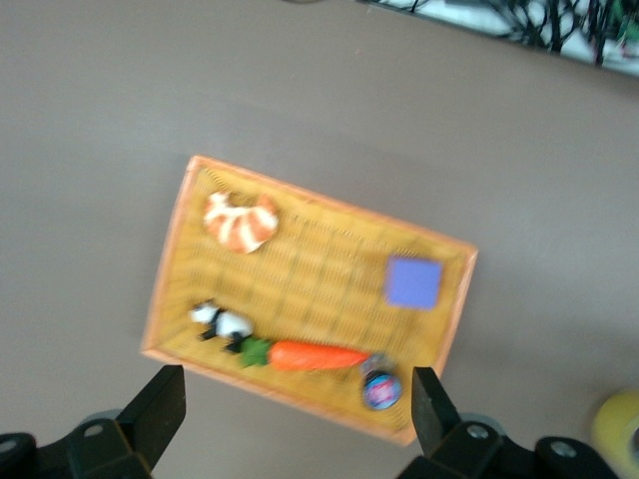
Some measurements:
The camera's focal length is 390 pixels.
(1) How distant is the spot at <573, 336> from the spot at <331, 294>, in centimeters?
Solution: approximately 36.6 cm
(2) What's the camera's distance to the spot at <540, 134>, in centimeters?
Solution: approximately 55.1 cm
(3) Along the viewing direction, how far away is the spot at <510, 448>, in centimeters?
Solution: approximately 10.3 cm
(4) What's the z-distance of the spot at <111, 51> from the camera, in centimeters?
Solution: approximately 56.7 cm
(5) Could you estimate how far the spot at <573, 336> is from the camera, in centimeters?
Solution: approximately 57.3 cm
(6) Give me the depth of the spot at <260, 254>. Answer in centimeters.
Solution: approximately 57.9 cm
